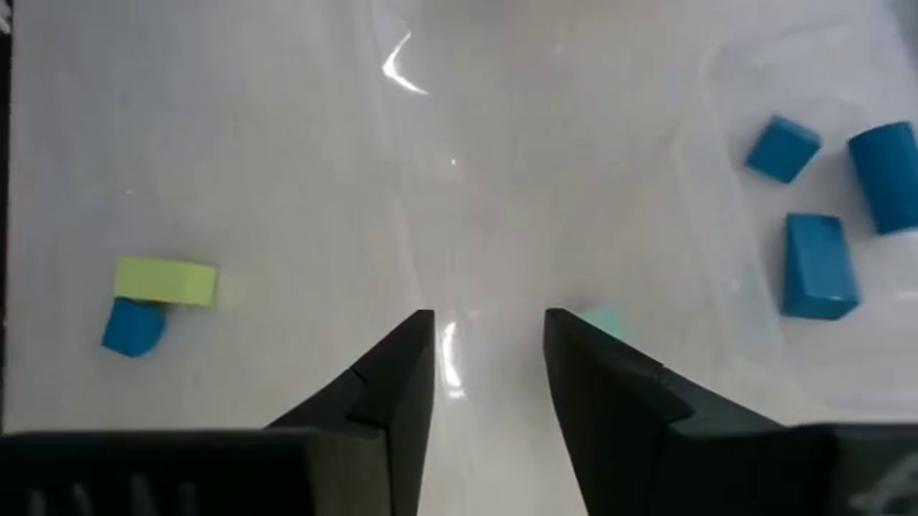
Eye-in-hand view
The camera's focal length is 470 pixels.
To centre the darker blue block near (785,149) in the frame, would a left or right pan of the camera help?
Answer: right
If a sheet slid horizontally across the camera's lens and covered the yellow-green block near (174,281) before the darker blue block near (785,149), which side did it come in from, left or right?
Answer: left
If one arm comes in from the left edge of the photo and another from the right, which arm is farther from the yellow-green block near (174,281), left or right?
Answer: right
